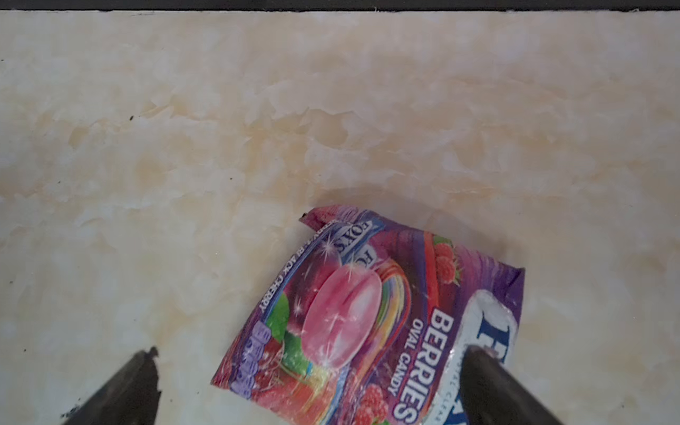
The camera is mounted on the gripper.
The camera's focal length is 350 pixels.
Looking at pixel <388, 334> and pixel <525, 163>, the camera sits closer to pixel <388, 334>.
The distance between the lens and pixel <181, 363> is twenty-two centimetres.
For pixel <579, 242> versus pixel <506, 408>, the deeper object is pixel <579, 242>.
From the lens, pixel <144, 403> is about nine centimetres away.
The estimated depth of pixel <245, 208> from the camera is twenty-five centimetres.
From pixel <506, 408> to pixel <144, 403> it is eight centimetres.
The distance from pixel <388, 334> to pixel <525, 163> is fourteen centimetres.
